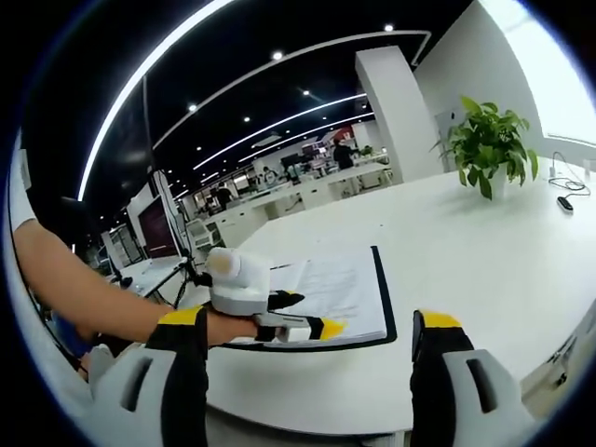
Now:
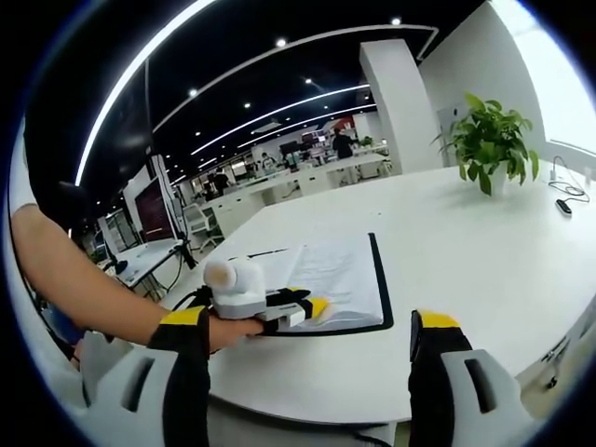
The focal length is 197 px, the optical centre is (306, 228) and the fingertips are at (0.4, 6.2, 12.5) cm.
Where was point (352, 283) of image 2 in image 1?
[356, 297]
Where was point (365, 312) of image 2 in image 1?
[369, 326]
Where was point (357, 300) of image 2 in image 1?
[361, 314]
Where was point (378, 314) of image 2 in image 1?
[382, 328]
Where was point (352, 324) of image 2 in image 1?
[357, 339]
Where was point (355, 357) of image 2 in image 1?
[360, 370]
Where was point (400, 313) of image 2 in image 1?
[404, 325]
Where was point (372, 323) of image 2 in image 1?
[377, 337]
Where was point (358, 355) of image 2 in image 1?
[364, 368]
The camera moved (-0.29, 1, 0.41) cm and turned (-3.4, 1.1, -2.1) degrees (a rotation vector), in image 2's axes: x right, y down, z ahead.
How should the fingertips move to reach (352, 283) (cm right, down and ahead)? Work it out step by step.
In image 1: (356, 297)
Lens distortion: small
With the camera's turn undone = (356, 297) rotated by (3.4, -1.1, 2.1) degrees = (349, 286)
Disparity in x = 349 − 352 = -3 px, too small to triangulate
Depth by eye ≈ 34.6 cm
Right of the camera ≈ 8.5 cm
Down from the camera ≈ 10.2 cm
Offset = (right, down, depth) − fingertips = (8.5, 10.2, 34.6) − (0.4, 6.2, 12.5) = (8.1, 4.0, 22.1) cm
Between the fingers? no
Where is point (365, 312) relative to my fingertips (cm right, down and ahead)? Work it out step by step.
In image 1: (369, 326)
Lens distortion: too large to triangulate
Depth by eye ≈ 26.9 cm
Right of the camera ≈ 8.9 cm
Down from the camera ≈ 12.6 cm
Offset = (right, down, depth) − fingertips = (8.9, 12.6, 26.9) − (0.4, 6.2, 12.5) = (8.5, 6.4, 14.4) cm
Between the fingers? no
